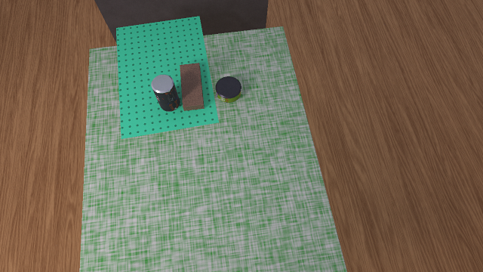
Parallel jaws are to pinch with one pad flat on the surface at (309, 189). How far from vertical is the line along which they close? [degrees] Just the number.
0
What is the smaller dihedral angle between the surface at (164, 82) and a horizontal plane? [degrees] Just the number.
0
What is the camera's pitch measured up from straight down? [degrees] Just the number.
24
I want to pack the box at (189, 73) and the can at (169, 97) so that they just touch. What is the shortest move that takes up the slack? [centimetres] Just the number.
1
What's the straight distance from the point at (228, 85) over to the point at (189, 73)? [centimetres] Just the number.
14
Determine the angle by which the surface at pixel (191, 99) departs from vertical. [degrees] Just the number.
90
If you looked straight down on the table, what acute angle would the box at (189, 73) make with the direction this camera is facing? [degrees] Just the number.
8
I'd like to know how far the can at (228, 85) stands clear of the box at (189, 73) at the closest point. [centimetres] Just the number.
4
